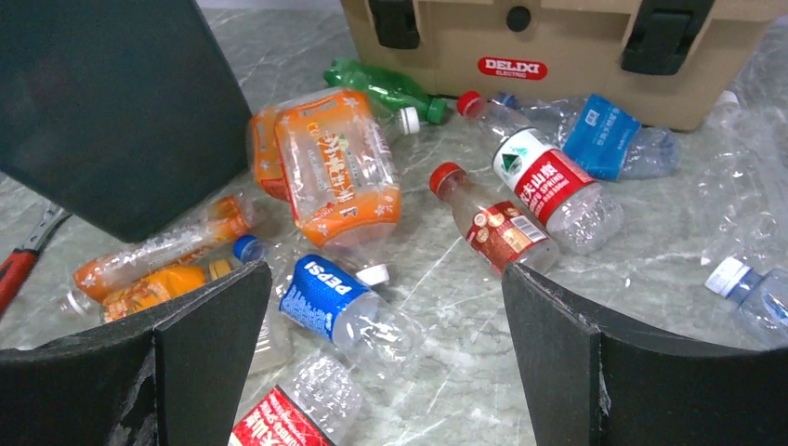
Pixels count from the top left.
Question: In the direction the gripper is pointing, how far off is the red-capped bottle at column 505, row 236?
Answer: 13.8 centimeters.

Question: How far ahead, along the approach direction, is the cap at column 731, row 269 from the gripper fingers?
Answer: 9.9 centimeters.

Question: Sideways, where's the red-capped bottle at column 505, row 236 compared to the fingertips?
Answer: Right by 9.7 centimeters.

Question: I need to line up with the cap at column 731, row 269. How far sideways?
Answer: Right by 27.6 centimeters.

